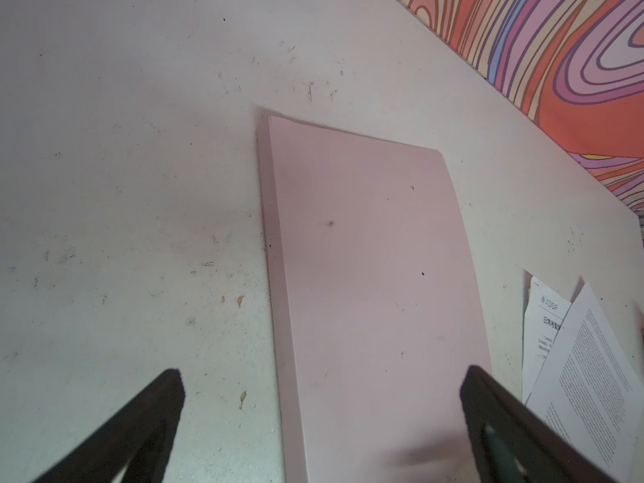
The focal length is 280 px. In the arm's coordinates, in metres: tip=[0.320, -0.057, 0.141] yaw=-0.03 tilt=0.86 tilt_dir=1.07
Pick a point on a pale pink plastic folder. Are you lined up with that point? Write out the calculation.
Pale pink plastic folder: pixel (380, 331)
Where the gripper would land if lowered vertically: (231, 347)
Offset right in the image ≈ 0.118 m
Offset up in the image ≈ 0.008 m
Image right, in the arm's axes = (cos(yaw), sin(yaw)) = (cos(-0.03), sin(-0.03)) = (1.000, -0.030)
Image up, in the arm's axes = (-sin(yaw), cos(yaw)) = (0.030, 1.000)
Move = offset right × image right + offset up × image up = 0.118 × (1.000, -0.030) + 0.008 × (0.030, 1.000) = (0.118, 0.004) m
New position = tip + move = (0.320, -0.057) + (0.118, 0.004) = (0.438, -0.053) m
Distance to move = √(0.118² + 0.004²) = 0.118 m
Lined up (within 0.02 m)? 0.118 ≥ 0.02, so no
